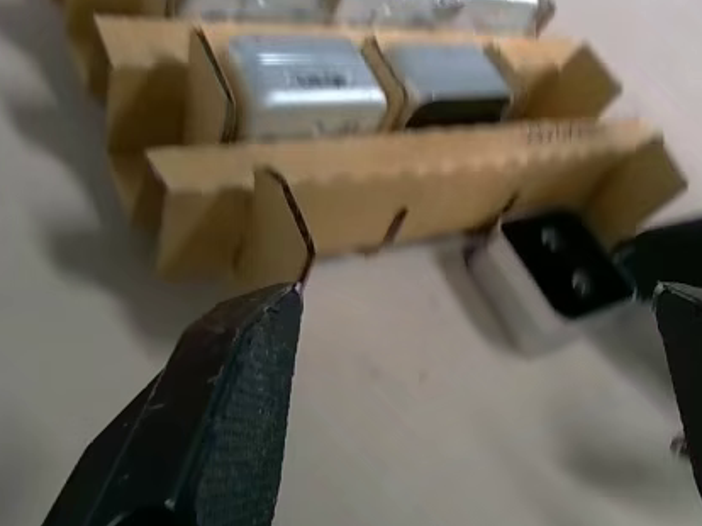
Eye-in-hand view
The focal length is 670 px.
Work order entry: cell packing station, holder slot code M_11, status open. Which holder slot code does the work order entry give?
The work order gives the holder slot code as M_11.
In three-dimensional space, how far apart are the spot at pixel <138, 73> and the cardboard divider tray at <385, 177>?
I get 0.066 metres.
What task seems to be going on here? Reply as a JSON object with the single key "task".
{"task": "handling metal cells and cardboard holders with a gripper"}
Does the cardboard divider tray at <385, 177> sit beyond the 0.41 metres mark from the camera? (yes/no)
No.
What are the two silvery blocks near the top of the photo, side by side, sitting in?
A cardboard holder
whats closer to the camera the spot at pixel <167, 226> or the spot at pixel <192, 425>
The closer one is the spot at pixel <192, 425>.
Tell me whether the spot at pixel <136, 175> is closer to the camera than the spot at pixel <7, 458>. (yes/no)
No.
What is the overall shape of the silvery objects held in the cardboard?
They are box-shaped, with rounded edges.
